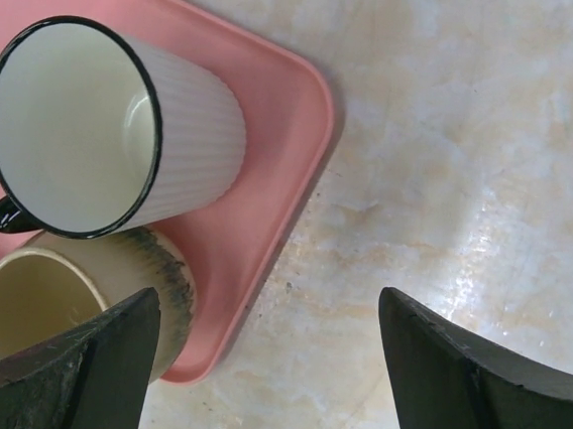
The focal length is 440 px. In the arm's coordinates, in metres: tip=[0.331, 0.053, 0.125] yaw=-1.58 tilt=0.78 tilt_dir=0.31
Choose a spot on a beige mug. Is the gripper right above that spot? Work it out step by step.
Beige mug: pixel (75, 295)
Spot straight below the gripper: (328, 247)
Error right in the image ≈ -0.136 m
Error up in the image ≈ -0.027 m
Image right, in the arm's axes = (cos(yaw), sin(yaw)) = (cos(-1.58), sin(-1.58)) = (-0.009, -1.000)
Image up, in the arm's axes = (-sin(yaw), cos(yaw)) = (1.000, -0.009)
Move = error right · image right + error up · image up = -0.136 · (-0.009, -1.000) + (-0.027) · (1.000, -0.009) = (-0.026, 0.136) m
Goal = tip + move = (0.331, 0.053) + (-0.026, 0.136) = (0.305, 0.189) m
Distance to move = √((-0.026)² + 0.136²) = 0.138 m
Lined up (within 0.02 m)? 0.138 ≥ 0.02, so no
